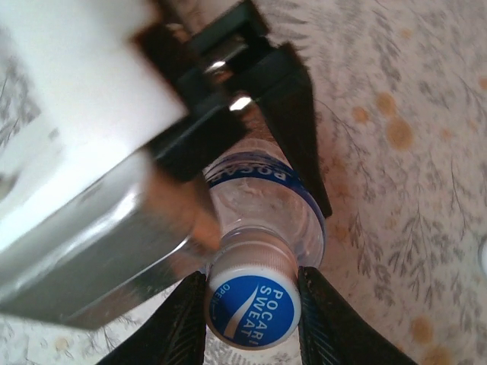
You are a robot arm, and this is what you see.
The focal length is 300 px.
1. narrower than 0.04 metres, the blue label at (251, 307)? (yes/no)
Yes
